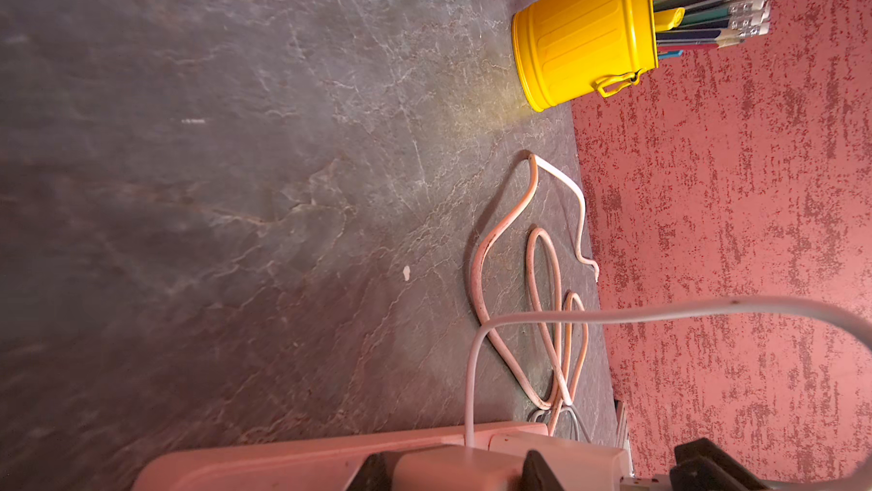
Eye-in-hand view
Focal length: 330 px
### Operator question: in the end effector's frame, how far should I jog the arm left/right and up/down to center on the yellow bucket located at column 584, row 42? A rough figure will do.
Right by 5in, up by 5in.

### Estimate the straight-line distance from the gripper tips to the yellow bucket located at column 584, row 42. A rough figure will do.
Approximately 13in.

